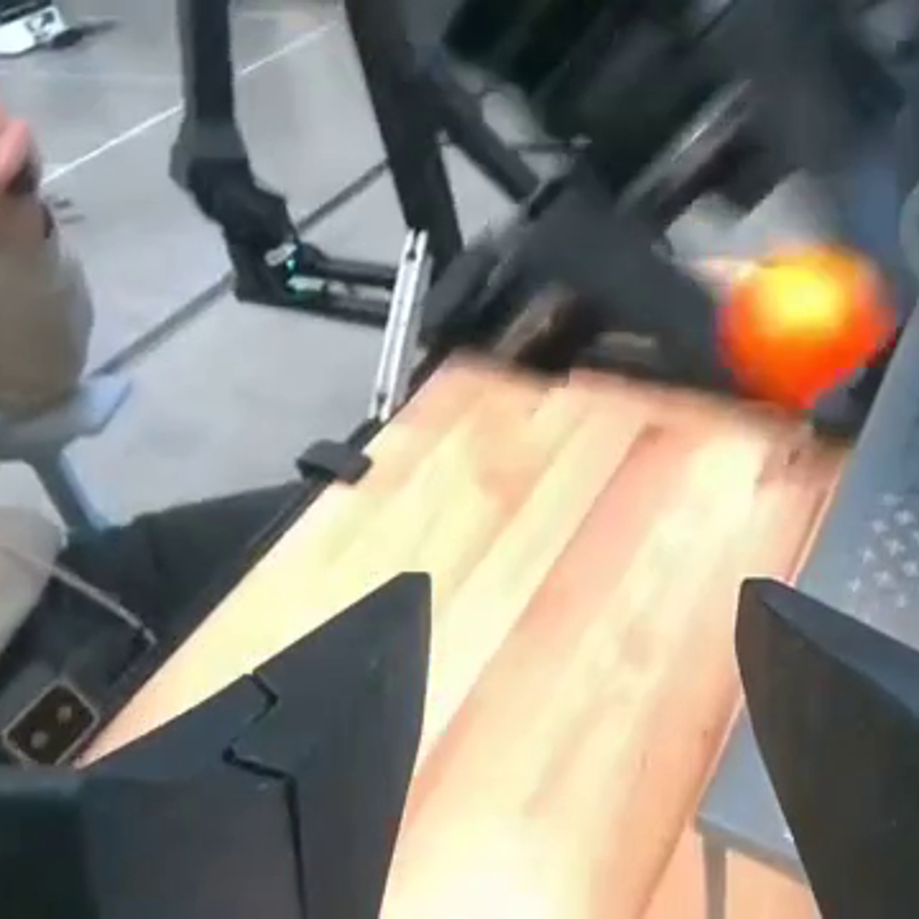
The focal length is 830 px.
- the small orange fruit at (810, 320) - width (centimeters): 3
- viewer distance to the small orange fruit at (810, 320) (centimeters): 17
